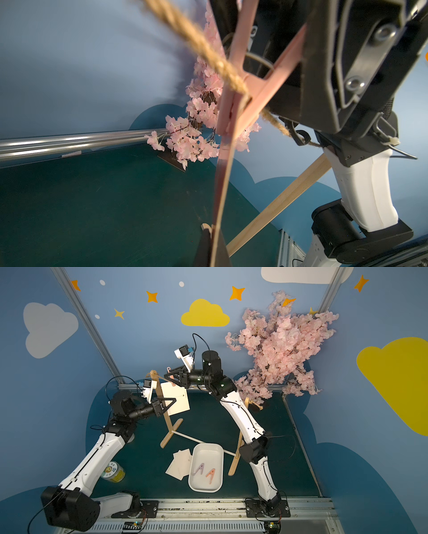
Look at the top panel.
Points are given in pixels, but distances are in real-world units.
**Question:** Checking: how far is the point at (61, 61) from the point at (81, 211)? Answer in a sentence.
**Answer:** The distance separating the point at (61, 61) and the point at (81, 211) is roughly 31.9 centimeters.

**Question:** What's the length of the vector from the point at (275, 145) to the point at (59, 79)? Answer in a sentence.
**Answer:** A straight line from the point at (275, 145) to the point at (59, 79) would be 75.1 centimeters long.

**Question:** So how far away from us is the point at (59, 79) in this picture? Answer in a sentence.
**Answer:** The distance from the camera to the point at (59, 79) is 32.5 centimeters.

